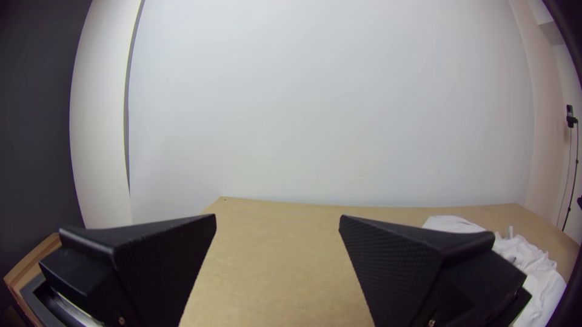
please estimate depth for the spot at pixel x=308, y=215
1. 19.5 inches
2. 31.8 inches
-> 1. 19.5 inches
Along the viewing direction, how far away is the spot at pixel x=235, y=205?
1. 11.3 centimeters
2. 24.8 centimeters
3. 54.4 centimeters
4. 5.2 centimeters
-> 3. 54.4 centimeters
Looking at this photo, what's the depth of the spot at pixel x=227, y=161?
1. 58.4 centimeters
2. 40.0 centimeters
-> 1. 58.4 centimeters
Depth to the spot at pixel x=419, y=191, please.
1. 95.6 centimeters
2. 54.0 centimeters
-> 2. 54.0 centimeters
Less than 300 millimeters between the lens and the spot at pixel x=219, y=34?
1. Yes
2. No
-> 2. No
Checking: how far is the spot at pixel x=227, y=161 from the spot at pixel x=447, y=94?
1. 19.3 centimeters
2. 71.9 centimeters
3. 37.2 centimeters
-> 2. 71.9 centimeters
